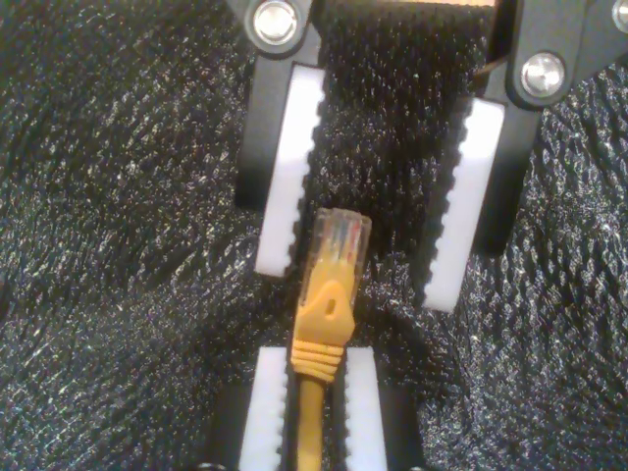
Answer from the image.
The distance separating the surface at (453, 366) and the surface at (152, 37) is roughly 26.5cm.
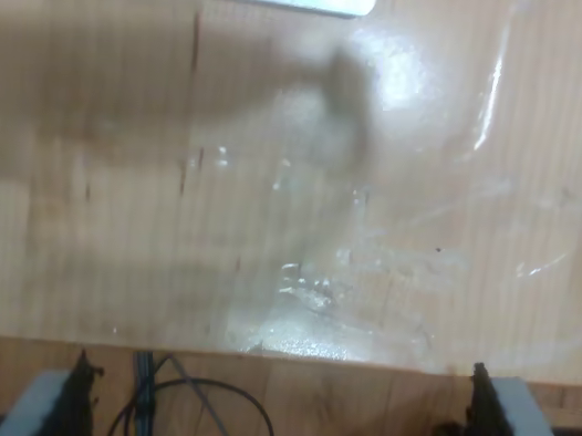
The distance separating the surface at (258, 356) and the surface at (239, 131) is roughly 7.3cm.
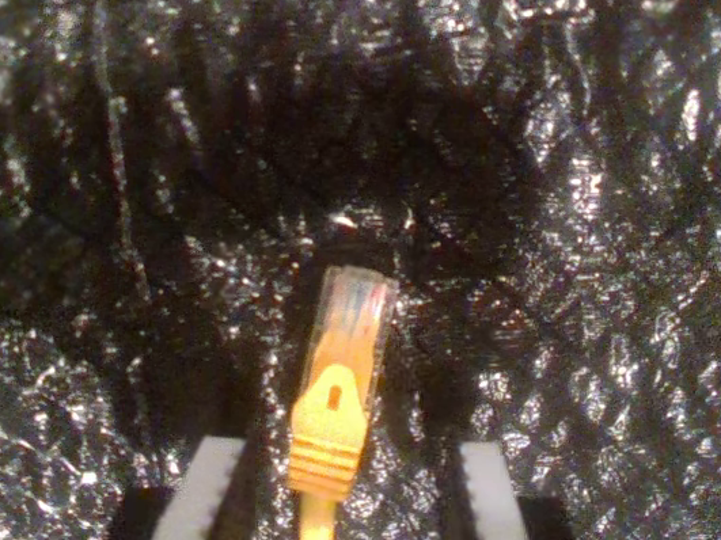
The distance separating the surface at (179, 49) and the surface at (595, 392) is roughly 9.7cm.
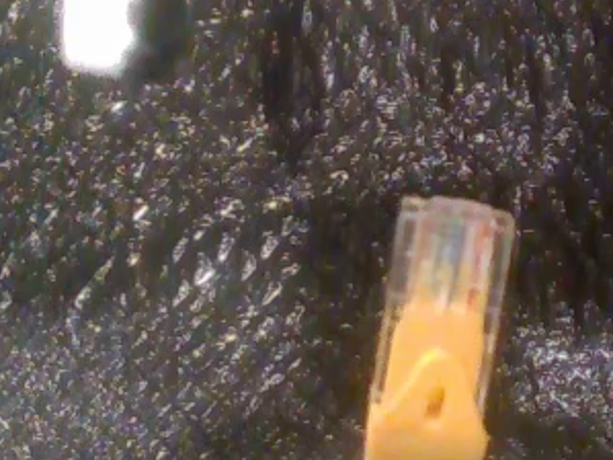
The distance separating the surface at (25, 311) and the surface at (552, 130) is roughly 15.7cm.
